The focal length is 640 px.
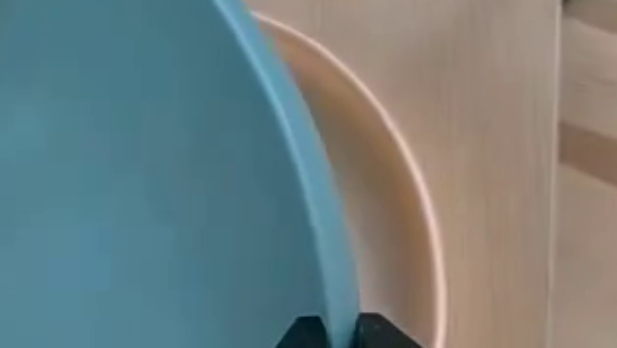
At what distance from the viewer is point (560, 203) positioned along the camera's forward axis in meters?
0.22

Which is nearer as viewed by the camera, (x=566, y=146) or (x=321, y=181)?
(x=321, y=181)

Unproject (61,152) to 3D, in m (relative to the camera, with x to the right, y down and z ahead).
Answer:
(-0.061, -0.005, 0.155)

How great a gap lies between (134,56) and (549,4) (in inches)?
4.57

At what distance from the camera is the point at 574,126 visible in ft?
0.72

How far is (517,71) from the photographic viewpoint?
7.26 inches

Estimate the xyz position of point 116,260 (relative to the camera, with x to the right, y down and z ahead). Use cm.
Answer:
(-4.6, 2.1, 14.8)

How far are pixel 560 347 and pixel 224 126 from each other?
151 millimetres

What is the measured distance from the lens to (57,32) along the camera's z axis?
14.6 cm

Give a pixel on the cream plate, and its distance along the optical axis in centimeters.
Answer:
[395, 254], 19.2 centimeters

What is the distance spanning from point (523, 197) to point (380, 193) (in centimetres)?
4.1

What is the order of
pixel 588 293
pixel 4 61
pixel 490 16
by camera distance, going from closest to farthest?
pixel 4 61
pixel 490 16
pixel 588 293

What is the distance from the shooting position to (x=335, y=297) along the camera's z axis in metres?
0.10

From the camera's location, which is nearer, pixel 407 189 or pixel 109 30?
pixel 109 30

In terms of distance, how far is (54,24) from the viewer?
0.479ft

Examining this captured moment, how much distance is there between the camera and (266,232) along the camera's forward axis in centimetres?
11.8

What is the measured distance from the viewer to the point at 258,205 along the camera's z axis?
11.8 centimetres

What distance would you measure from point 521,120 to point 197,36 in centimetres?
10.2
